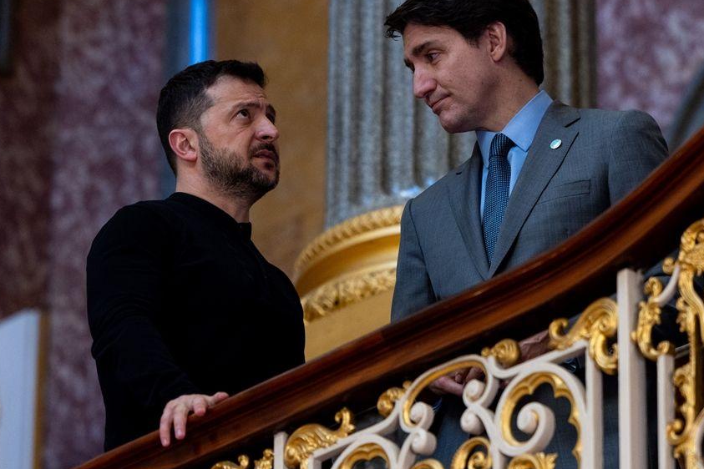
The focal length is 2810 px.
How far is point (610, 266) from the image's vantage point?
4.17m

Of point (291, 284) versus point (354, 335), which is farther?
point (354, 335)

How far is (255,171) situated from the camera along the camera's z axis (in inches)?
228

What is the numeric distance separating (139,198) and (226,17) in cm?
109

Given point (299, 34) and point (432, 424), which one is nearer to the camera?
point (432, 424)

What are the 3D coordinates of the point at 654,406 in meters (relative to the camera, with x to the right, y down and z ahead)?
(0.48, 0.27, 4.43)

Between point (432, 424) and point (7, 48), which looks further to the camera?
point (7, 48)

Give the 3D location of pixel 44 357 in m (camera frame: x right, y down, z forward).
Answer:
(-1.34, 0.54, 12.26)

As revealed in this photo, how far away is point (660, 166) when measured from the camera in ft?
13.4

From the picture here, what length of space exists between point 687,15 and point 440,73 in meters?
6.23

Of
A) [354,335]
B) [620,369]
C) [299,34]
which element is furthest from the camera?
[299,34]

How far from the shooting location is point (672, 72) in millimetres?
11330

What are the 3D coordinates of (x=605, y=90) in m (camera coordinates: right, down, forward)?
(1.04, -0.59, 11.50)

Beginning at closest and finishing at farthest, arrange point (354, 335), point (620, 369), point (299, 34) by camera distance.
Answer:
point (620, 369) < point (354, 335) < point (299, 34)

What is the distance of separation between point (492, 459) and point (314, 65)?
27.5 ft

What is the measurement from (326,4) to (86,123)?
81.7 inches

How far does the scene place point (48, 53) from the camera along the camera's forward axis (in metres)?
14.5

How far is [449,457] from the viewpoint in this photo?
4.66 m

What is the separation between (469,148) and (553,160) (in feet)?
9.63

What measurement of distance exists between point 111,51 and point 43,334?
2491mm

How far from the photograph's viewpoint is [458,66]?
5.27 m

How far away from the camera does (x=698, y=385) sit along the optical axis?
155 inches

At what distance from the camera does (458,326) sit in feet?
14.4
